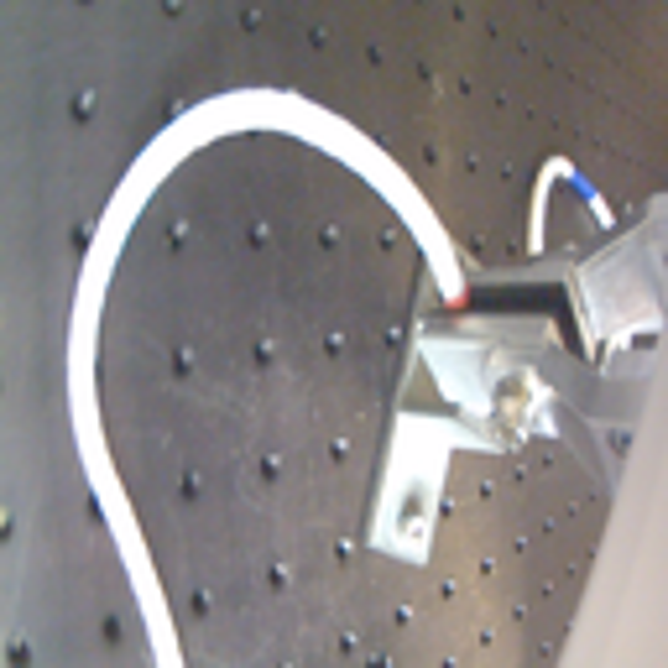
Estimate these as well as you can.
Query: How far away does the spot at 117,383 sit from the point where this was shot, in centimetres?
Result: 12.6 cm
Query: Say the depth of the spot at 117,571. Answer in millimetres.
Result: 124 mm
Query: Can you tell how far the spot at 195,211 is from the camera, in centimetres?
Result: 14.0 cm
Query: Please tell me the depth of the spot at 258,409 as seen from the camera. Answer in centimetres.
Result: 15.0 cm
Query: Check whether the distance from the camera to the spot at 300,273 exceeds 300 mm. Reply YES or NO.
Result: NO
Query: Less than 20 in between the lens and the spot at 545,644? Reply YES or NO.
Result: YES
